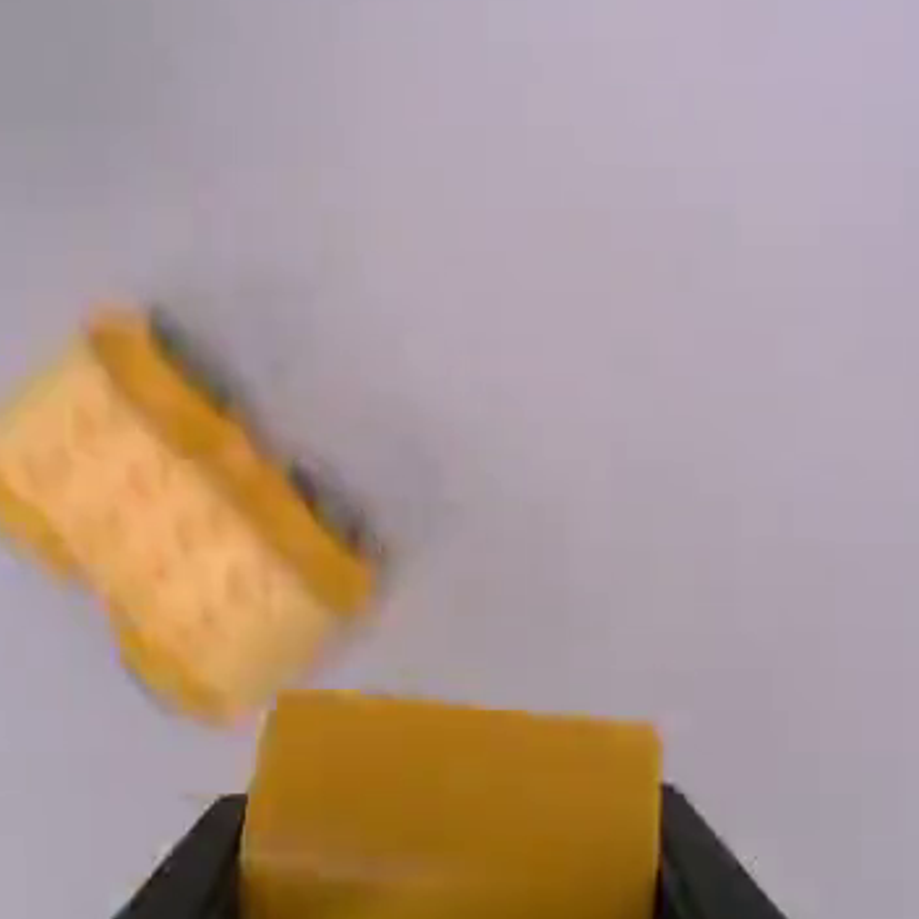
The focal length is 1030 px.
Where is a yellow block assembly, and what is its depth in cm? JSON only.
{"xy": [452, 862], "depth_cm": 7.5}
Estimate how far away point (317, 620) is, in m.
0.232
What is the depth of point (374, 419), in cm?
26.5
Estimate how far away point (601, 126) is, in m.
0.263
